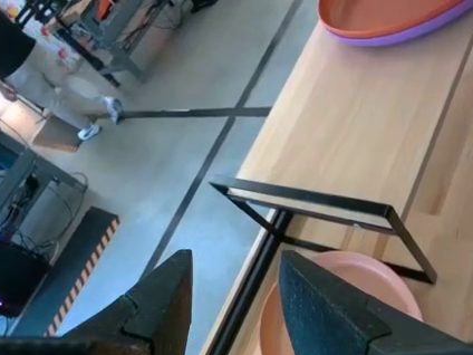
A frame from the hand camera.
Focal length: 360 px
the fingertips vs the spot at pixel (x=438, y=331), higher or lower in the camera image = higher
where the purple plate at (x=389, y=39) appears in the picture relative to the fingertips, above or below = above
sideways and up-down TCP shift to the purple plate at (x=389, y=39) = right: 18.0 cm, up: 8.9 cm
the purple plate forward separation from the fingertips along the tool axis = 31.7 cm
